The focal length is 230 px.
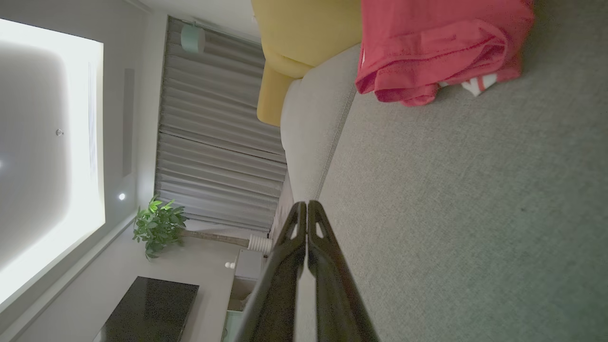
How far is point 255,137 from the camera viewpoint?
12.066ft

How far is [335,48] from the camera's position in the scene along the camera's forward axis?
81.1cm

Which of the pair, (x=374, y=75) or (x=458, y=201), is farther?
(x=374, y=75)

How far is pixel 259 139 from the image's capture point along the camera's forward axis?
3.698m

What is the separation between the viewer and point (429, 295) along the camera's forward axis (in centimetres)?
15.6

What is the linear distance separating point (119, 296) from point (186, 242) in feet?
3.681

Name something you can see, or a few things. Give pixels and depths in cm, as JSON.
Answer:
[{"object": "garment", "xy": [436, 47], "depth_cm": 15.3}, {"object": "black television", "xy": [147, 311], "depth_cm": 230.1}, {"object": "plant", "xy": [156, 225], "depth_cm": 308.9}]

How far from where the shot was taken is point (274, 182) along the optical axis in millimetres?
3982

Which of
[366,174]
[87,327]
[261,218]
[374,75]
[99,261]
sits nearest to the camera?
[374,75]

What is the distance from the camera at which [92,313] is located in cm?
218.5

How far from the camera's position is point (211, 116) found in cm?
348.2

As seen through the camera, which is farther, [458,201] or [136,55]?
[136,55]

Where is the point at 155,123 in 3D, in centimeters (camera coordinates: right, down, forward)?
(-217.9, -98.0, 339.4)

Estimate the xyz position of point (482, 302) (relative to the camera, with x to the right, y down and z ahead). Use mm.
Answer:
(97, 62, 125)

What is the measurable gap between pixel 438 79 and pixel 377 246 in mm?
143

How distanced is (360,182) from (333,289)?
22.4cm

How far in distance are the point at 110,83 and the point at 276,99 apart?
6.309 ft

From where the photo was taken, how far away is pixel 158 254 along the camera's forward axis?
10.185ft
